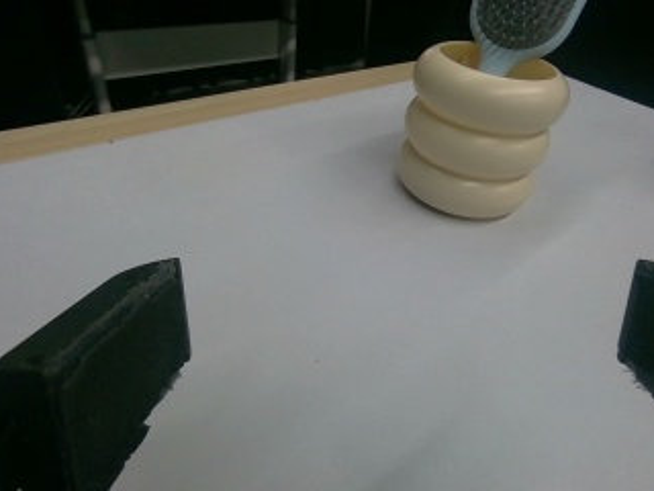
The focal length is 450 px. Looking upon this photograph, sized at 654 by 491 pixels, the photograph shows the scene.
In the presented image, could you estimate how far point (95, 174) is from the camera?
317 millimetres

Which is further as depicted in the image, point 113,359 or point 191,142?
point 191,142

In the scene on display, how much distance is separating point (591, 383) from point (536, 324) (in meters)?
0.041

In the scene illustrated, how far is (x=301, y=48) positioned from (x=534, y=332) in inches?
88.71

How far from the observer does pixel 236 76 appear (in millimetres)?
2149

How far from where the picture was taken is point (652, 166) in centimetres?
41.4

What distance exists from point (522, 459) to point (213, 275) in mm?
178

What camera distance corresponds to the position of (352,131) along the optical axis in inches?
15.94

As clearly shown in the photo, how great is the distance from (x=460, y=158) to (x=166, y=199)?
7.66 inches

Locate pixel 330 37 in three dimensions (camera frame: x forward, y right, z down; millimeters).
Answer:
(2286, 20, -1069)

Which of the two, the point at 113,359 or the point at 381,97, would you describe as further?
the point at 381,97

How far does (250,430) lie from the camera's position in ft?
0.608

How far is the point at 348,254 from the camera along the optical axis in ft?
0.904

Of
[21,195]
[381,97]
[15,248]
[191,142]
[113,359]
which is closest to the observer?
[113,359]

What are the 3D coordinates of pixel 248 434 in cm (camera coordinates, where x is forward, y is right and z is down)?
(18.4, -3.2, 7.7)

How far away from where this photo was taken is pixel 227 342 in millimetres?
219

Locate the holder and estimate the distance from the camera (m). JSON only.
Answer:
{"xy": [483, 127], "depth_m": 0.264}

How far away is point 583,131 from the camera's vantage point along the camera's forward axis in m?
0.462
